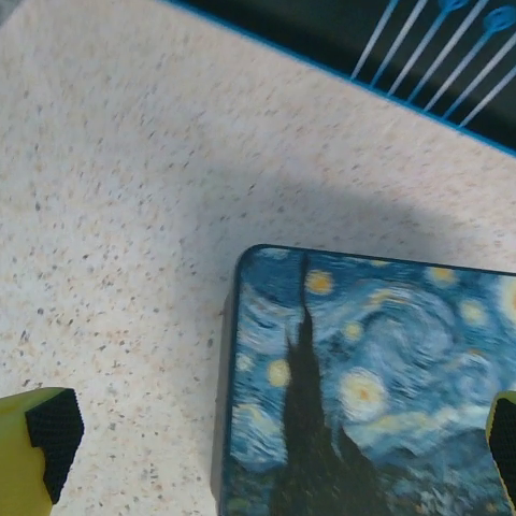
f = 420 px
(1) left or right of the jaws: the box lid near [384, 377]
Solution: Confirmed: right.
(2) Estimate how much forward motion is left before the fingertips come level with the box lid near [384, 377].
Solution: About 0.081 m.
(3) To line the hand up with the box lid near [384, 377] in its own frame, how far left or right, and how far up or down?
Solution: Go 0.048 m right and 0.065 m down.
